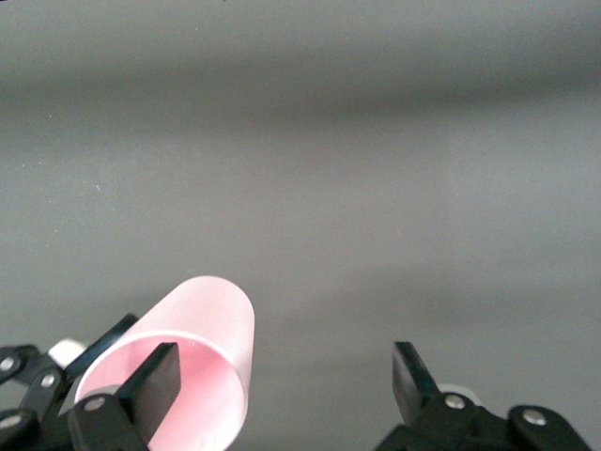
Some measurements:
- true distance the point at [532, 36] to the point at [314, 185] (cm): 31.7
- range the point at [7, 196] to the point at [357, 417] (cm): 54.9
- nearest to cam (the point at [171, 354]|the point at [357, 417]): point at [171, 354]
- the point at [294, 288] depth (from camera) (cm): 47.1
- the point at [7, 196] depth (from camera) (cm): 47.6
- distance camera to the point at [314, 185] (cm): 45.8
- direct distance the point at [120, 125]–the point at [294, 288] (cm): 30.6
